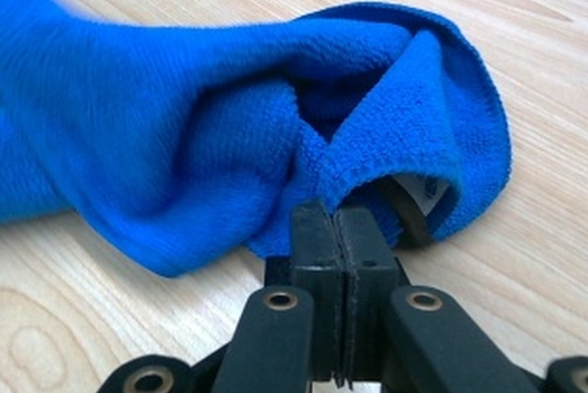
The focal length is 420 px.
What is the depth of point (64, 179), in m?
0.133
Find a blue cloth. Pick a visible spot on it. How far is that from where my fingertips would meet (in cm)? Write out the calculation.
Where the fingertips would meet: pixel (323, 231), depth ~ 11.2 cm
Blue cloth: pixel (173, 129), depth ~ 12.1 cm
Forward = object depth - fingertip depth = 12.1 - 11.2 = 0.9 cm
Right of the fingertips ~ -4.3 cm
Down from the fingertips ~ -2.9 cm
Straight-line distance = sqrt(forward**2 + right**2 + down**2) = sqrt(0.9**2 + (-4.3)**2 + (-2.9)**2) = 5.3 cm
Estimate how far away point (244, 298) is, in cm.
13.9
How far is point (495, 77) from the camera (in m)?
0.195
